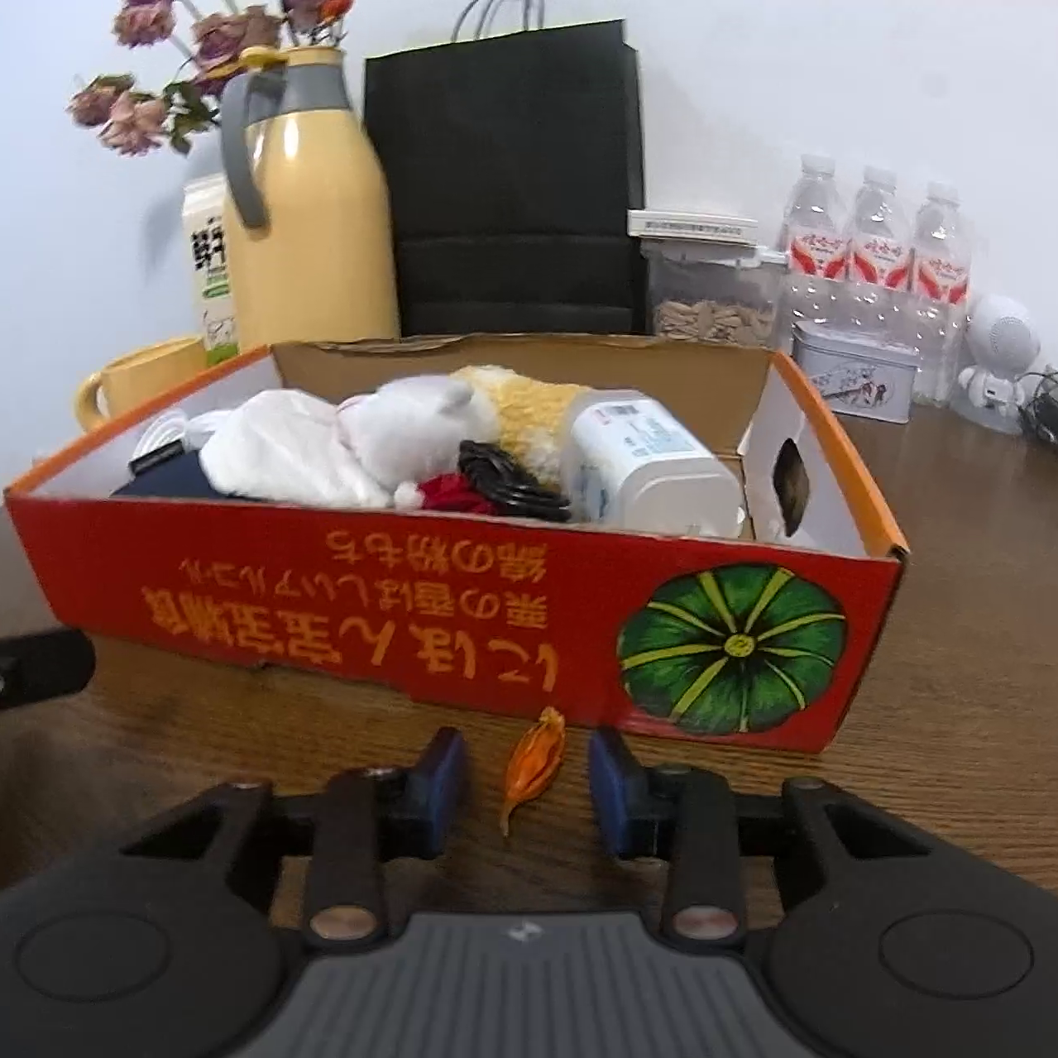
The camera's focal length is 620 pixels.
Question: If the camera were pointing due north, would the plush sheep be east or west of the white bottle at (642, 466)?
Answer: west

Question: Sweeping a vertical line from the image's left edge toward its right, would it reach the white bottle at (642, 466) before the white robot toy?
Answer: yes

Question: The white robot toy sits toward which compass direction, west or east, if this photo was taken with the camera level and looking north?
Answer: east

Question: To slide the tin at (858, 373) away from the centre of the photo, which side of it should I push, right or left?
Answer: left

